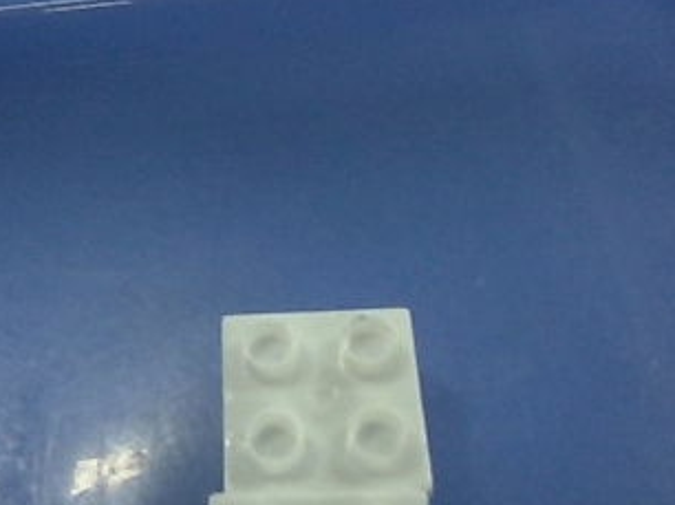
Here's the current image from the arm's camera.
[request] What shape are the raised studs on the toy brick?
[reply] The studs are round.
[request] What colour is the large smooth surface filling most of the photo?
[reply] Blue
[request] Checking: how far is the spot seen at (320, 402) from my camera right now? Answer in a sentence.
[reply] From the lens, the spot seen at (320, 402) is about 6.5 inches away.
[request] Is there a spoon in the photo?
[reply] No, there is no spoon in view.
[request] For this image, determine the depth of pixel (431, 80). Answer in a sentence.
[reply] The camera is separated from pixel (431, 80) by 9.1 inches.
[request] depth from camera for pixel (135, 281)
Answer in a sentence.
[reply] In camera coordinates, pixel (135, 281) has a depth of 7.8 inches.
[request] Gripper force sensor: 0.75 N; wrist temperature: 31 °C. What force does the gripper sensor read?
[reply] 0.75 N
